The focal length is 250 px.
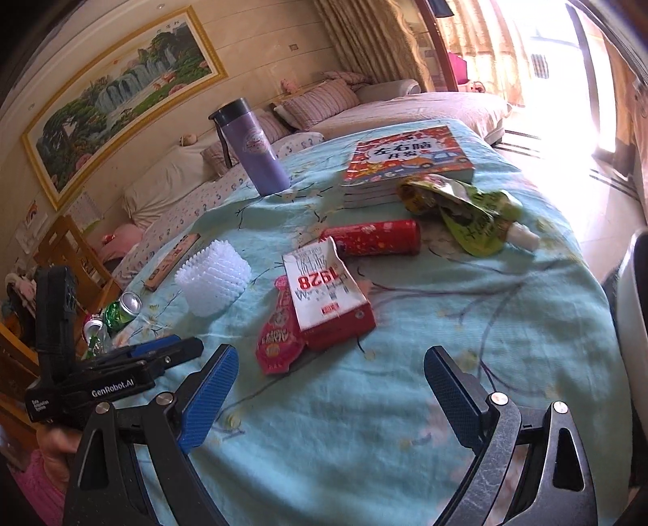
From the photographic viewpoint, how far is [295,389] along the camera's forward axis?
0.522ft

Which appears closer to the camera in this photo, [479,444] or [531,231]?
[479,444]

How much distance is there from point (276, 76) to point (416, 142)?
8.196 ft

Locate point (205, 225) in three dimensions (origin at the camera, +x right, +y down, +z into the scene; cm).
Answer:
(-26.9, -11.2, 48.8)

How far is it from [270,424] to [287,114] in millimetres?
2328

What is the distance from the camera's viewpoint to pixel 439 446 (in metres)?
0.100

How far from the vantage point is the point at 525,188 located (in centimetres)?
19.8

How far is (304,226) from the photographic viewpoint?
1.023ft

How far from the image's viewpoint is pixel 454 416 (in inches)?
2.96

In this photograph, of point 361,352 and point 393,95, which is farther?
point 393,95

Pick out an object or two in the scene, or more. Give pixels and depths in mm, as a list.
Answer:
- red tube (374,239): 206 mm
- pink snack wrapper (277,339): 179 mm
- green pouch (465,215): 190 mm
- purple flask (253,150): 373 mm

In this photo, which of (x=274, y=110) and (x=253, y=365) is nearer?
(x=253, y=365)

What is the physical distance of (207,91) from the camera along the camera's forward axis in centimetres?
162.0

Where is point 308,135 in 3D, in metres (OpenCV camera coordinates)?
(-0.142, -0.984, 1.522)

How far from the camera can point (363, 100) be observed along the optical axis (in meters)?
1.934

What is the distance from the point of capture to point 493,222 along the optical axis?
0.569ft

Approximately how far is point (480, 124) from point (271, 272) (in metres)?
1.464

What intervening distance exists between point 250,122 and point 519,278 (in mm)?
431
